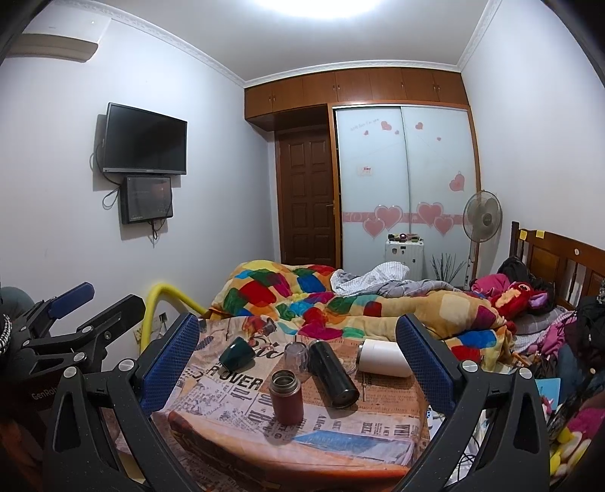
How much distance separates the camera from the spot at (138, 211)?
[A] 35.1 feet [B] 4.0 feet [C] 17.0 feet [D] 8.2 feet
[B]
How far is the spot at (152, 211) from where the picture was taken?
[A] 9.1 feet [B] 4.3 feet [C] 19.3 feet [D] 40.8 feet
[B]
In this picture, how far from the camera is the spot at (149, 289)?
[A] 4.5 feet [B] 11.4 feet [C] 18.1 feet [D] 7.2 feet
[A]
